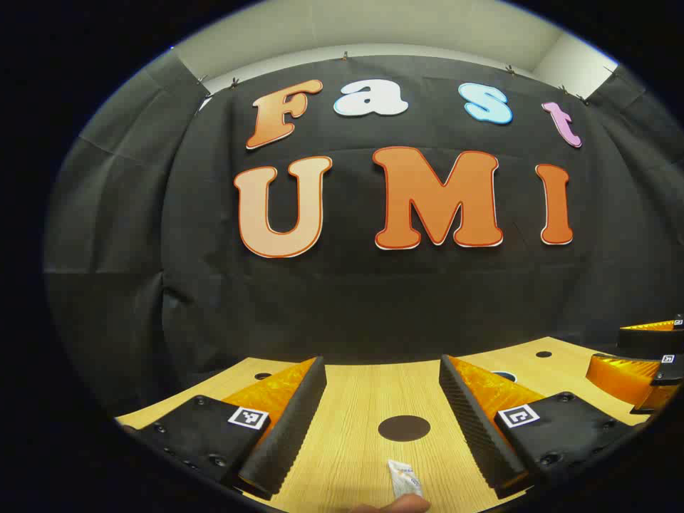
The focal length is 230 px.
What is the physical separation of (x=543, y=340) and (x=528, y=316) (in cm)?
10.3

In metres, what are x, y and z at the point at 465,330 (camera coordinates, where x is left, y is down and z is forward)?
(-0.329, 0.230, 0.522)

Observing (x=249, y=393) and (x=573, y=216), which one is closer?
(x=249, y=393)

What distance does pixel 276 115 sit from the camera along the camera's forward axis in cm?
62.6

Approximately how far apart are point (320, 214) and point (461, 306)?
18.20 inches

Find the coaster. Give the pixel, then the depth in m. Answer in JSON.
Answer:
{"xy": [405, 428], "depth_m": 0.254}

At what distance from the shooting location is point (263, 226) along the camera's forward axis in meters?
0.618

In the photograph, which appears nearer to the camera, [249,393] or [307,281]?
[249,393]

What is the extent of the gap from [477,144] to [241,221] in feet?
2.445

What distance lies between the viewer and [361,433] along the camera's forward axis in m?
0.255

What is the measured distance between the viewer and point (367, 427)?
27.2cm

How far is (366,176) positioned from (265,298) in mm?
467

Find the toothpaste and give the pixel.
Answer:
(405, 479)

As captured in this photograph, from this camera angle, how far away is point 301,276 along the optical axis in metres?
0.594

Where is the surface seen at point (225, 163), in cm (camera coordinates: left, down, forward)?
(41.7, -35.9, 65.6)

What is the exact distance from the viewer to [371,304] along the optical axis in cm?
56.4

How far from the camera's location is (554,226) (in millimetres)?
441

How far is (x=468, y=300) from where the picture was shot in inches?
20.58
